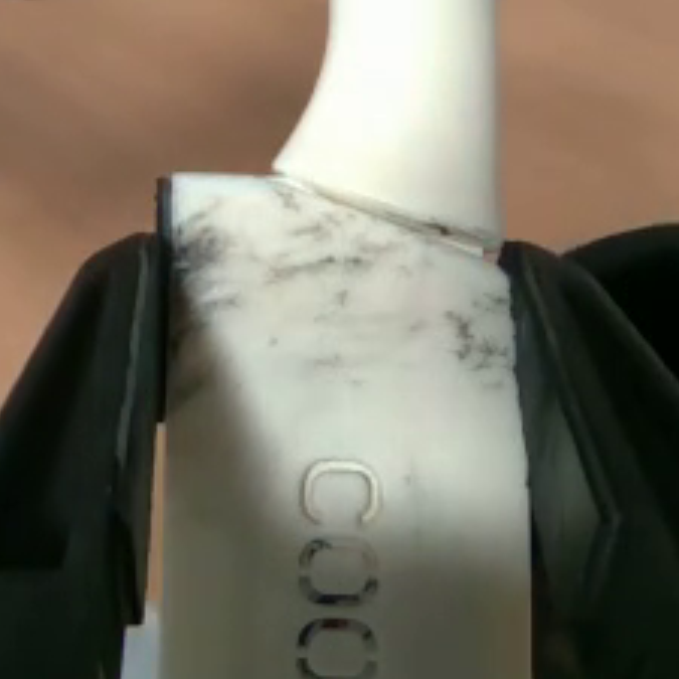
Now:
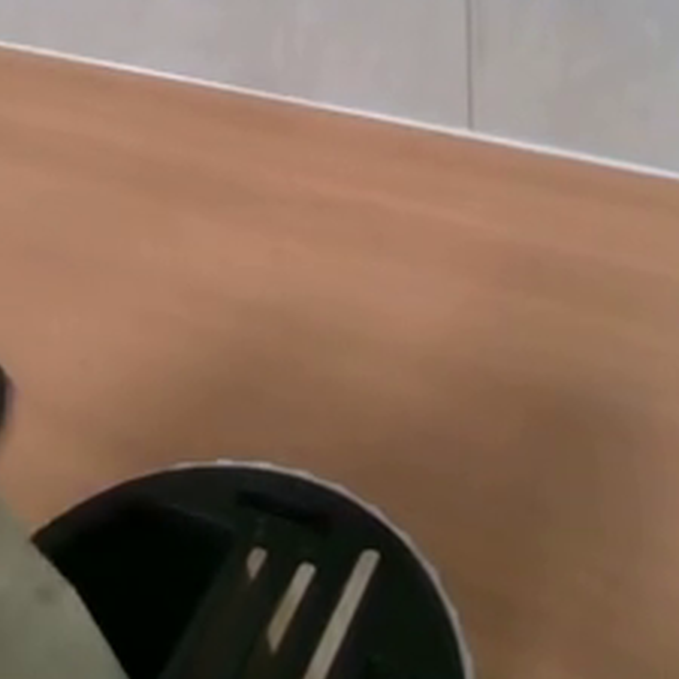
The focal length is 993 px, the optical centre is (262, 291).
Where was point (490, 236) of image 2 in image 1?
out of view
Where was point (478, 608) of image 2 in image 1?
out of view
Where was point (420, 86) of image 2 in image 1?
out of view
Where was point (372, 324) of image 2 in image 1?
out of view
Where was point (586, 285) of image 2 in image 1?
out of view
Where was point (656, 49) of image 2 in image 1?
out of view
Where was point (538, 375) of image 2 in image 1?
out of view
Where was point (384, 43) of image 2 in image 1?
out of view
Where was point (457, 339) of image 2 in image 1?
out of view
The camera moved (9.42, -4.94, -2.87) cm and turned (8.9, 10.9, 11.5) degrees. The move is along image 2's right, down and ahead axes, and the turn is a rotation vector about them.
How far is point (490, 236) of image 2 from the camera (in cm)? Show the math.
Match in image 1: out of view, so can't triangulate
Depth ≈ 66.8 cm
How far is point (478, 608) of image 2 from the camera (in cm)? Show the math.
Match in image 1: out of view, so can't triangulate
Depth ≈ 47.3 cm
